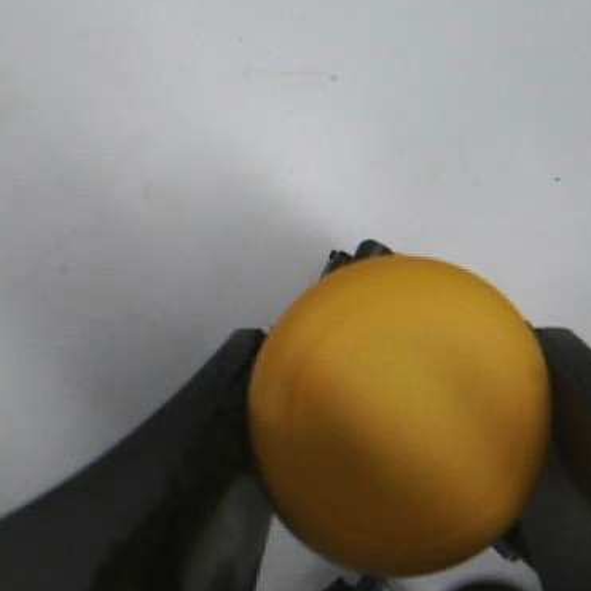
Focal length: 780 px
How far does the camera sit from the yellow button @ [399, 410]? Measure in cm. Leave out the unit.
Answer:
9.6
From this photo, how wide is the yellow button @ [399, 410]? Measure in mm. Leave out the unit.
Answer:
39
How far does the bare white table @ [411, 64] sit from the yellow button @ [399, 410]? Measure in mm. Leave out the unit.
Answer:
132
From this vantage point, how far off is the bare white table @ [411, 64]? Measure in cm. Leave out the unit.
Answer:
21.2
